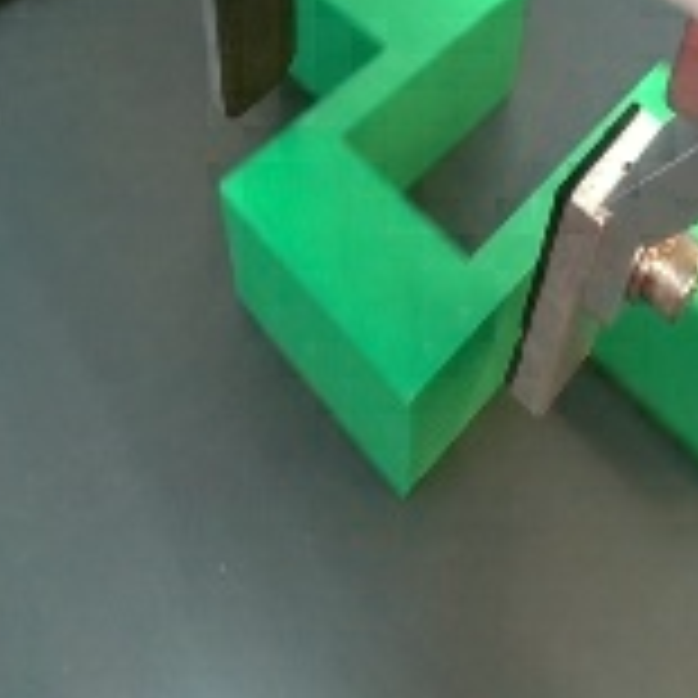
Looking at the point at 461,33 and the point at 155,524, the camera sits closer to the point at 155,524.
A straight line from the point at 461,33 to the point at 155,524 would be 120 millimeters long.
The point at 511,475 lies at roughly 160 millimeters from the camera.
